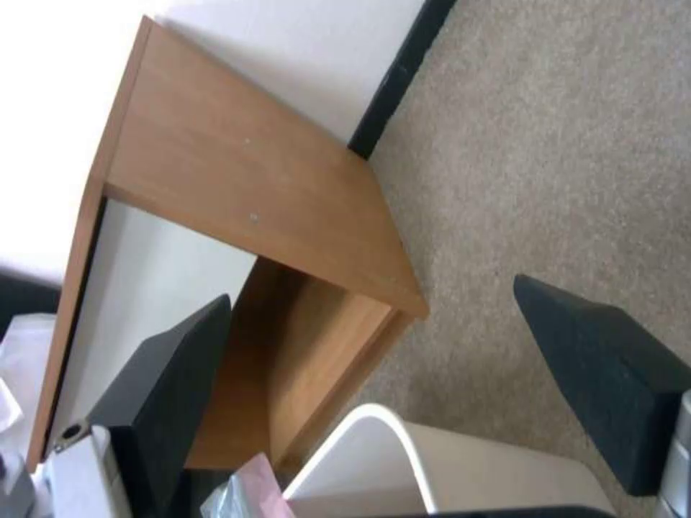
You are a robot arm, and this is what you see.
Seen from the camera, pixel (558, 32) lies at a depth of 46.5 centimetres.
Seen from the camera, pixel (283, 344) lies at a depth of 74.1 centimetres.
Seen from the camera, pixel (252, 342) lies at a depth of 81.4 centimetres.
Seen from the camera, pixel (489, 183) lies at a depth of 50.9 centimetres.
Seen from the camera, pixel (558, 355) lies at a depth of 10.1 centimetres.
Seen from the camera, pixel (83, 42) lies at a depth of 52.3 centimetres.
